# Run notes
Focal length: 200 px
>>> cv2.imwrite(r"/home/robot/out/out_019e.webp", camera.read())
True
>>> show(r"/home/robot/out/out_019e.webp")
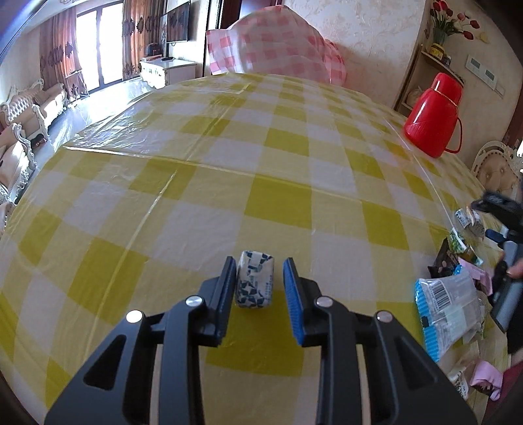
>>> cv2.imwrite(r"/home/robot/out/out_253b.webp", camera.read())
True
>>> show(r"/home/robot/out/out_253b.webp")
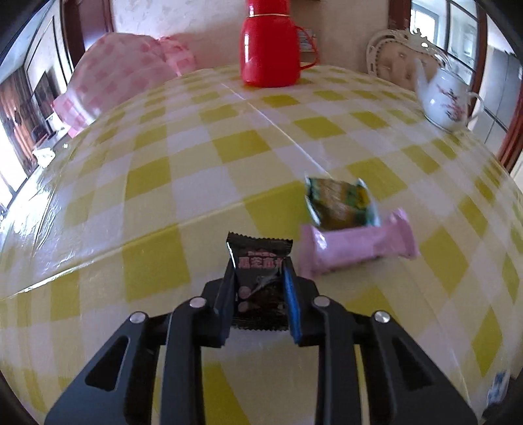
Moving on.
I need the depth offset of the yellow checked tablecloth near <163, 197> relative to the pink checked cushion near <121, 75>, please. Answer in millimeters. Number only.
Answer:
-411
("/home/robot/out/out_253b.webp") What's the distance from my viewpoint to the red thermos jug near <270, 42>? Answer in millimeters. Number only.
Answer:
298
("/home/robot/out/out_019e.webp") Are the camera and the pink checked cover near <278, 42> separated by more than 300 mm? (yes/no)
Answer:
yes
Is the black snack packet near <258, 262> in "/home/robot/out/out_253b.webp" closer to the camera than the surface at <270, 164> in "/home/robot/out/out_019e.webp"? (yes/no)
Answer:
yes
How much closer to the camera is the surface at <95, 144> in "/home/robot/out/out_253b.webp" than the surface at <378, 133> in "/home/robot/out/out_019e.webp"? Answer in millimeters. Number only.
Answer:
72
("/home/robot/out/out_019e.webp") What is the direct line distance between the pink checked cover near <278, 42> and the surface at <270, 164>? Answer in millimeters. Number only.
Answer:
937
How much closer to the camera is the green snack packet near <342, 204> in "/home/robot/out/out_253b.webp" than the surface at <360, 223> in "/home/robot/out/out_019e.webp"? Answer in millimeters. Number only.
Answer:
41
